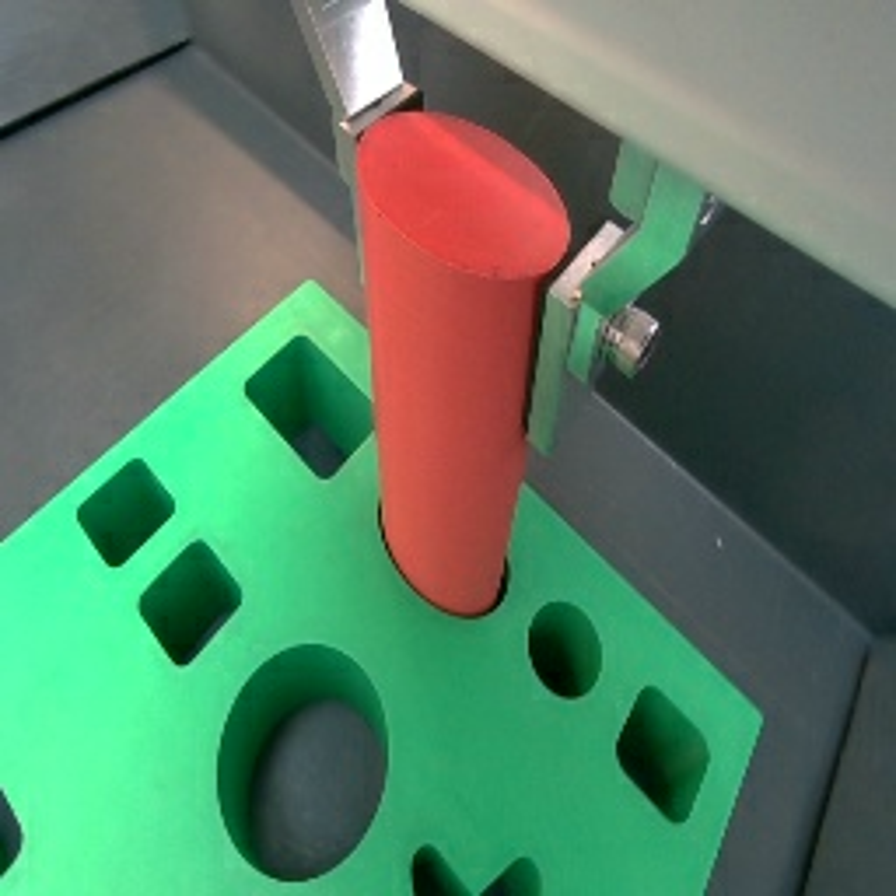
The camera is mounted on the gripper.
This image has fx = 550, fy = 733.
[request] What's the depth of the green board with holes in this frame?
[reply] Estimated at 19.6 cm.
